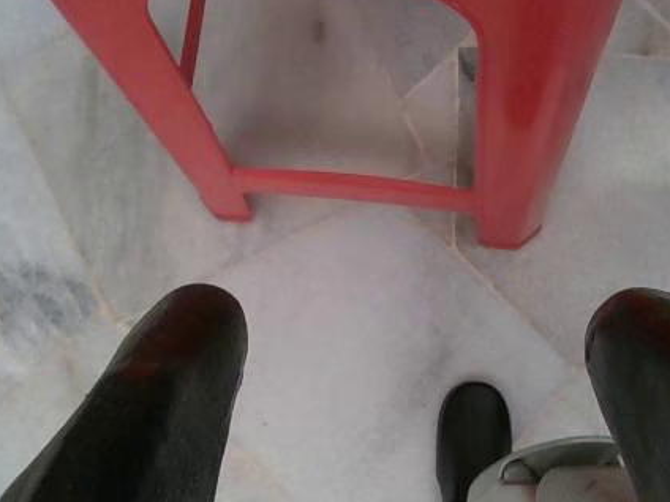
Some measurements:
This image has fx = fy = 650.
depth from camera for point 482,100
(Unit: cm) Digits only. 34.3
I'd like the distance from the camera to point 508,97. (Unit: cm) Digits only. 33.3
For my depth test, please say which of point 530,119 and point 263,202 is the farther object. point 263,202
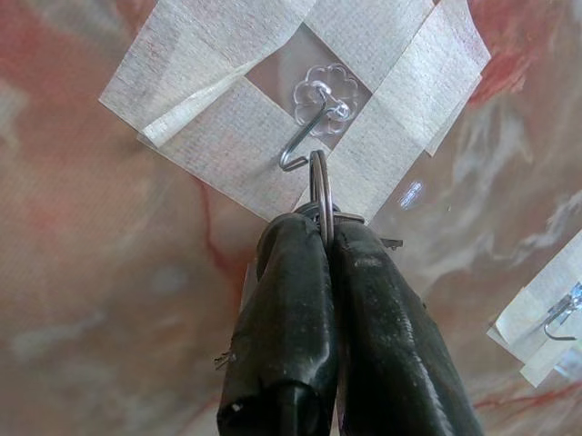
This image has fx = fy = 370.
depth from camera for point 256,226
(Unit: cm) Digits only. 12.5
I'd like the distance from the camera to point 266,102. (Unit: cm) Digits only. 10.9
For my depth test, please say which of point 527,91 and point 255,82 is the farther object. point 527,91
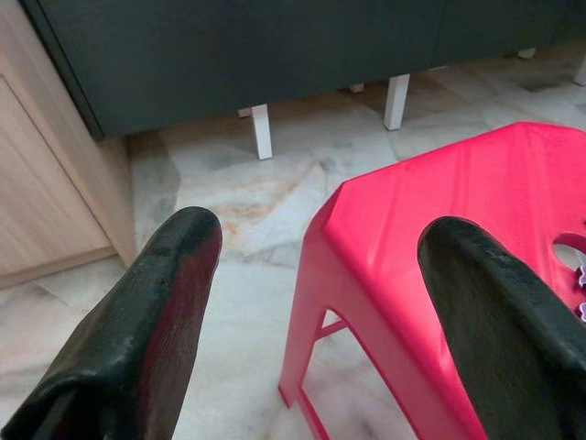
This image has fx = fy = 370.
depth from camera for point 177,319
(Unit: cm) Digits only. 6.9
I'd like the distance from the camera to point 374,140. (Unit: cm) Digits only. 108.3
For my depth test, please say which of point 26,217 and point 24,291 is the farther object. point 24,291
